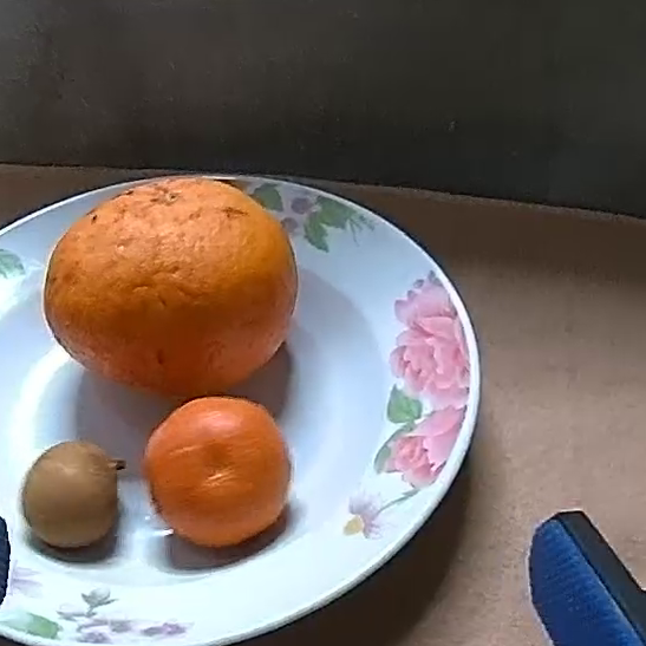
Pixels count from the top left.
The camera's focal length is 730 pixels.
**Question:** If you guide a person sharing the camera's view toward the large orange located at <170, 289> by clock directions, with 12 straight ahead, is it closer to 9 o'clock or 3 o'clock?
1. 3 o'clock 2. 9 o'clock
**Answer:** 2

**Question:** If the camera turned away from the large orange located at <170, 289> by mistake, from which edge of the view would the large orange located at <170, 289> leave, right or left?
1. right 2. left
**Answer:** 2

